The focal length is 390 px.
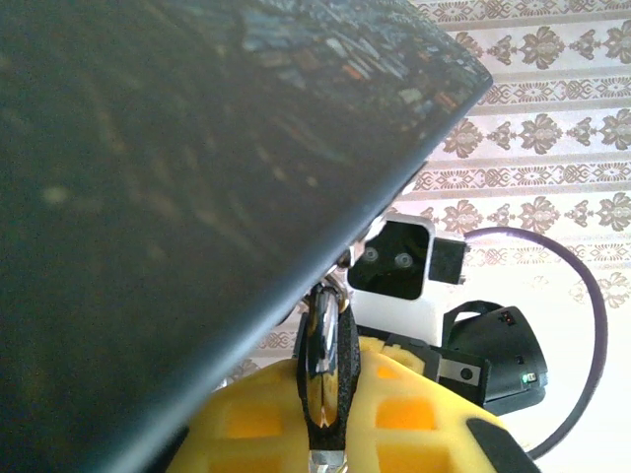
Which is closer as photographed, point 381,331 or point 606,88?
point 381,331

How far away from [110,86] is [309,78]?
3.6cm

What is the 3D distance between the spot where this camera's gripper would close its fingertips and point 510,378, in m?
0.205

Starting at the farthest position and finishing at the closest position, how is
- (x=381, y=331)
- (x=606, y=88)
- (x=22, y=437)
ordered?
1. (x=606, y=88)
2. (x=381, y=331)
3. (x=22, y=437)

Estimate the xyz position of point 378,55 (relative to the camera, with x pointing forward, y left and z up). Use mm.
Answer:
(92, -14, 44)

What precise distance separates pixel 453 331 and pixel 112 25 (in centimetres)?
26.2

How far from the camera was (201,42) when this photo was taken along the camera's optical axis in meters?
0.070

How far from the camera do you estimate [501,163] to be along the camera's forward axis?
66.7 centimetres

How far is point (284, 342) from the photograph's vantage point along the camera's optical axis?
2.343 ft

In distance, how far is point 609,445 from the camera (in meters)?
0.713

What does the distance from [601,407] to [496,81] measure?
62.6cm

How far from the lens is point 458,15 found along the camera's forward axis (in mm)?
642

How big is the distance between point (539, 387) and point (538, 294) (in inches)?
19.83

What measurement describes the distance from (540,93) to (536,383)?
1.899ft

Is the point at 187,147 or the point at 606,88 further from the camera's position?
the point at 606,88

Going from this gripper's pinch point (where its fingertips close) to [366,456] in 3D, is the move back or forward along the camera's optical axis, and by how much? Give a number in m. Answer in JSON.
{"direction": "back", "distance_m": 0.039}

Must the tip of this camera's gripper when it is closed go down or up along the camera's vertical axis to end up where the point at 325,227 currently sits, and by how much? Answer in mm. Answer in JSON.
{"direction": "up", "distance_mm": 36}

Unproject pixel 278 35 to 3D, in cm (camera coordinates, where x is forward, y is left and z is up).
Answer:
(8.0, 0.8, 4.2)

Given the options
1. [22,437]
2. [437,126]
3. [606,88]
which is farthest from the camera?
[606,88]

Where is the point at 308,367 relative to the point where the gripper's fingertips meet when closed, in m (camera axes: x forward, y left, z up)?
(-0.012, 0.004, 0.007)

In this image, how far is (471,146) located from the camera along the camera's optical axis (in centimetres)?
66.6

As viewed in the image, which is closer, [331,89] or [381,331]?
[331,89]

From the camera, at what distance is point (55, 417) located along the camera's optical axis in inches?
1.59

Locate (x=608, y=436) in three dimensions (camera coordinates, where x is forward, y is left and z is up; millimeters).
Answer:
(711, -541, -371)

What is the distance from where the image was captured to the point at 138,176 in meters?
0.054

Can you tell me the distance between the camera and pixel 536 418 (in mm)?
718
